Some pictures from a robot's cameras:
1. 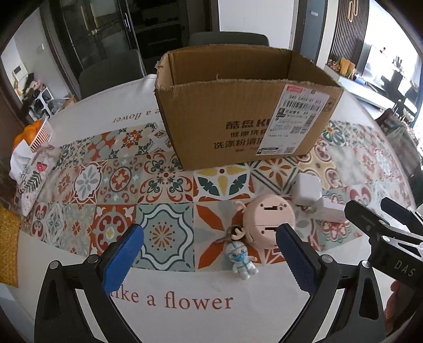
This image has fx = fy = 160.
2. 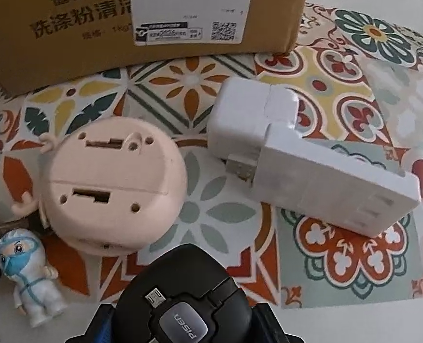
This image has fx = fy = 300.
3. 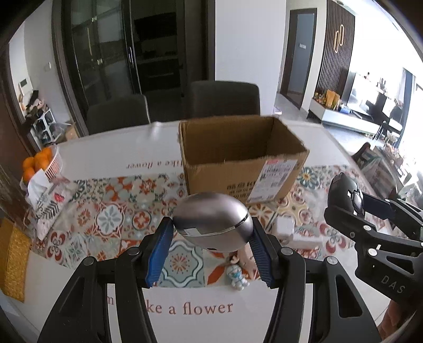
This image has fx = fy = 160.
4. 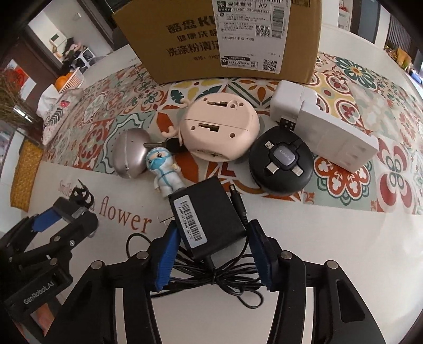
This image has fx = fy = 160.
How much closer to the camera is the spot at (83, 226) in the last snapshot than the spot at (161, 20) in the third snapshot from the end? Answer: 0.071 m.
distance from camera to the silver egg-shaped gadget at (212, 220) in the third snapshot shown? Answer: Approx. 0.087 m.
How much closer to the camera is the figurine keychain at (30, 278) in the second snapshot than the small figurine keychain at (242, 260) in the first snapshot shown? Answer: 0.055 m.
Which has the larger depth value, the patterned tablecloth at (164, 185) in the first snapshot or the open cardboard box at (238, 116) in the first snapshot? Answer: The patterned tablecloth.
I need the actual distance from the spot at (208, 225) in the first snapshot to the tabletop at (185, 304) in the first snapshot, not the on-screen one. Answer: Approx. 0.117 m.
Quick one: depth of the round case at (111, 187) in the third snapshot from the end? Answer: Approx. 0.124 m.
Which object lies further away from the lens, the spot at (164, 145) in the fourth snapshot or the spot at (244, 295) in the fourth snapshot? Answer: The spot at (164, 145) in the fourth snapshot.
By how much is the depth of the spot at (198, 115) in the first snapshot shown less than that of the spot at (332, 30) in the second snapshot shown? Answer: 0.084 m.
